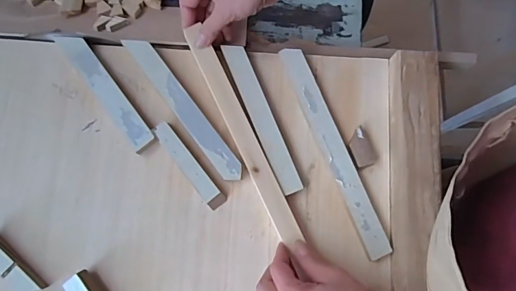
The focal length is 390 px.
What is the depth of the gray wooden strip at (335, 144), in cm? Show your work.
Endpoints: (287, 49), (382, 256)
Physical size ≈ 29.7 cm
Apparent size = √((382 - 287)² + (256 - 49)²) = 228 px
Distance = focal length · physical size / apparent size = 390 · 29.7 / 228 = 50.8 cm
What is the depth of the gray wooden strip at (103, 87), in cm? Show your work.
Endpoints: (66, 36), (147, 145)
Physical size ≈ 17.9 cm
Apparent size = √((147 - 66)² + (145 - 36)²) = 136 px
Distance = focal length · physical size / apparent size = 390 · 17.9 / 136 = 51.3 cm
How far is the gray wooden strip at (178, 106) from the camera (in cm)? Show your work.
Endpoints: (133, 40), (239, 180)
Physical size ≈ 23.1 cm
Apparent size = √((239 - 133)² + (180 - 40)²) = 176 px
Distance = focal length · physical size / apparent size = 390 · 23.1 / 176 = 51.2 cm
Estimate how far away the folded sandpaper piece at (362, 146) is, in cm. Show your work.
Endpoints: (355, 129), (371, 165)
Physical size ≈ 5.1 cm
Apparent size = √((371 - 355)² + (165 - 129)²) = 39 px
Distance = focal length · physical size / apparent size = 390 · 5.1 / 39 = 51.0 cm
